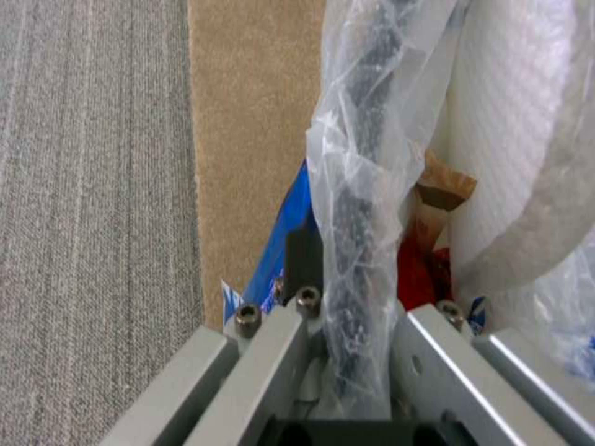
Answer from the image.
As far as I can tell, the surface at [354, 346] is 9.1 cm from the camera.
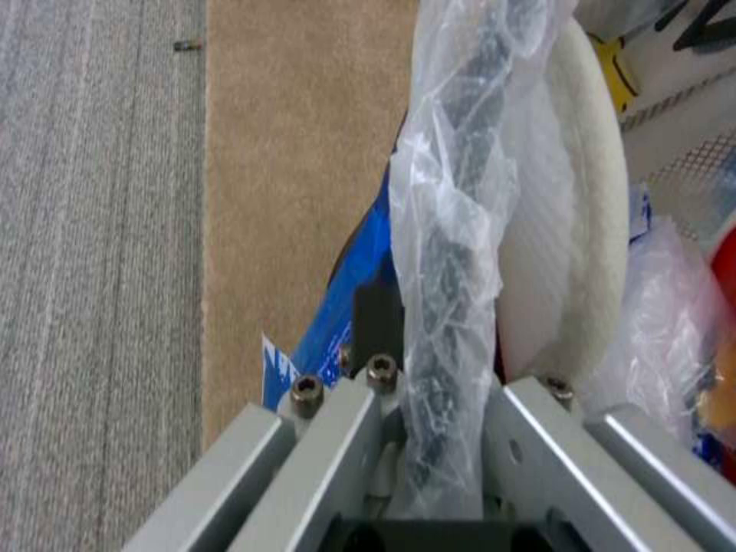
As far as I can tell, the surface at [311, 402] is 9.6 cm from the camera.
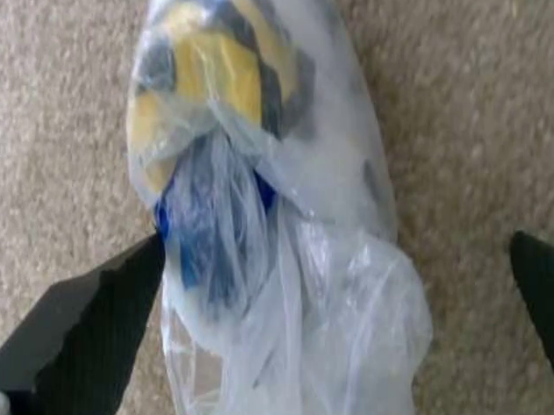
As far as I can tell, the surface at [193, 311] is 13.0 cm from the camera.
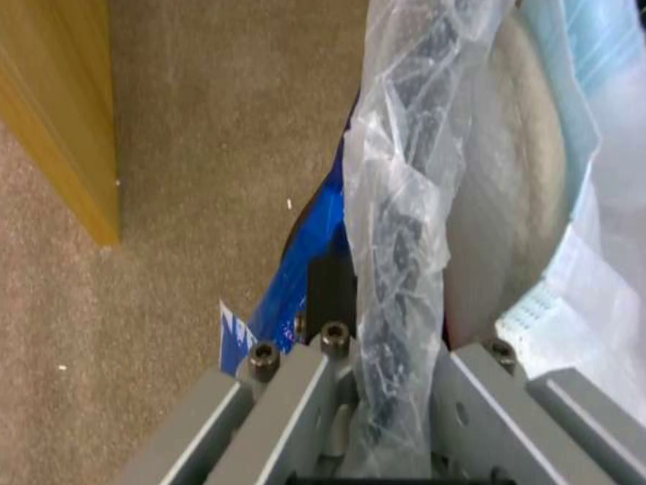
As far as I can tell, the surface at [54, 366] is 38.1 cm from the camera.
